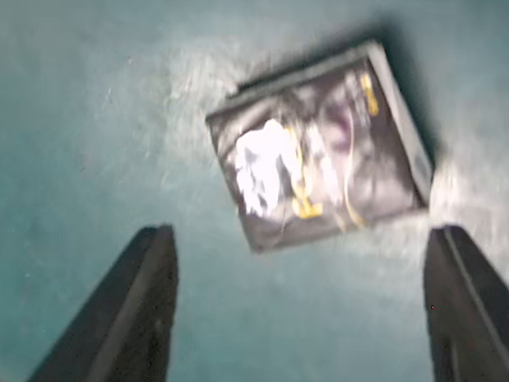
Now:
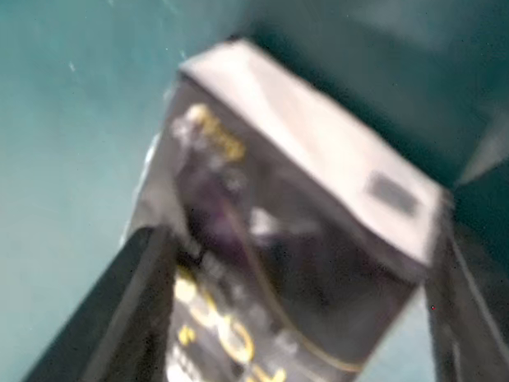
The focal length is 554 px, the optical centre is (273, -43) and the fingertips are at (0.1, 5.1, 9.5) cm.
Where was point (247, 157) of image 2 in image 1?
[378, 116]
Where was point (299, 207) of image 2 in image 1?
[390, 152]
